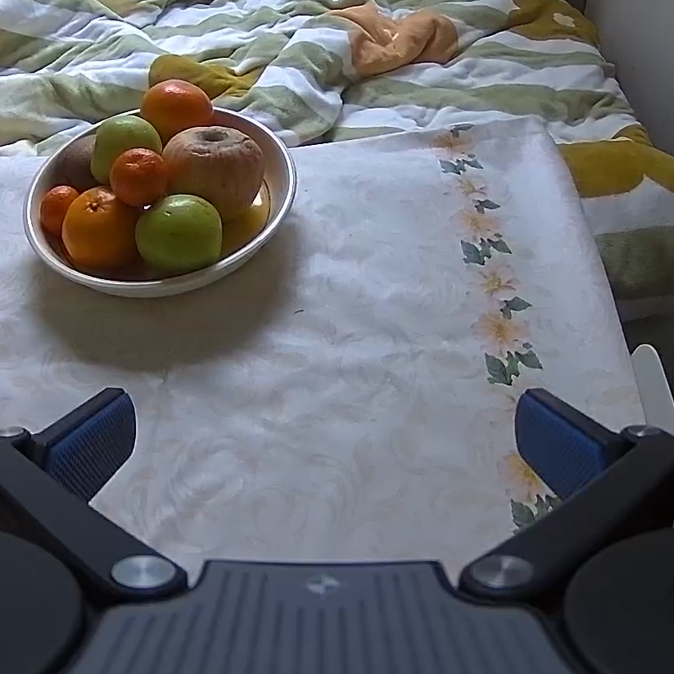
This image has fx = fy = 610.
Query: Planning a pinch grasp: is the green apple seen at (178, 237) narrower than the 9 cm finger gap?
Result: yes
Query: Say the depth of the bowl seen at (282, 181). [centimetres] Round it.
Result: 44 cm
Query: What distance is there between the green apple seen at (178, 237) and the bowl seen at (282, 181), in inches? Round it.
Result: 4 in
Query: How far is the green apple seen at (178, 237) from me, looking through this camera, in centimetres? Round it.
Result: 36 cm
